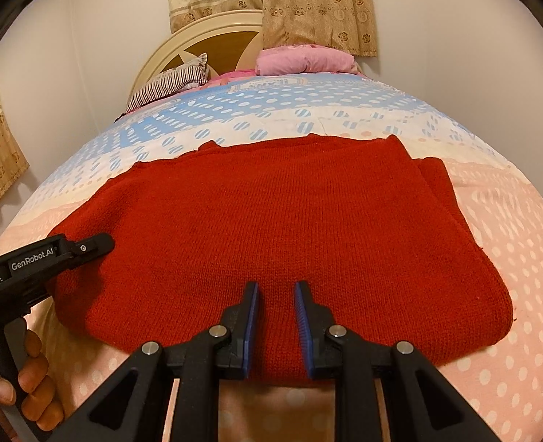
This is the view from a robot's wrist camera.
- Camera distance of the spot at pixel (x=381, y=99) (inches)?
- 17.7 in.
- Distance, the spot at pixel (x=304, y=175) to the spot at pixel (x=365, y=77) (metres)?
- It's about 0.996 m.
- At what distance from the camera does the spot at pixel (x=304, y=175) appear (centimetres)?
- 18.5 cm.
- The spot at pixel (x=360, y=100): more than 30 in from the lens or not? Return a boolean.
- false
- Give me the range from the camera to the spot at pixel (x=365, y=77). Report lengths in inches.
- I'd say 32.6 in.
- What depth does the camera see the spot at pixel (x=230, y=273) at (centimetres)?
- 12.2 cm or so.
